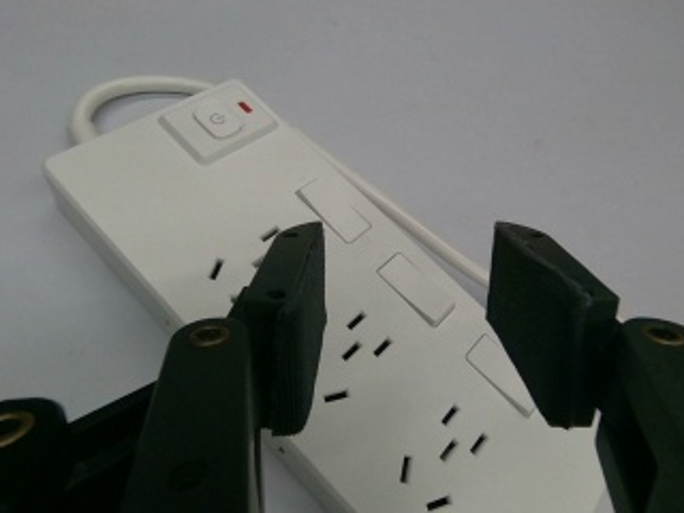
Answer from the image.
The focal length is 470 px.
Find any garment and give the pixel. can't see any garment
Find a white power strip and give the pixel. <169, 201>
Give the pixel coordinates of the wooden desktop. not visible
Locate a switch with one point. <219, 120>
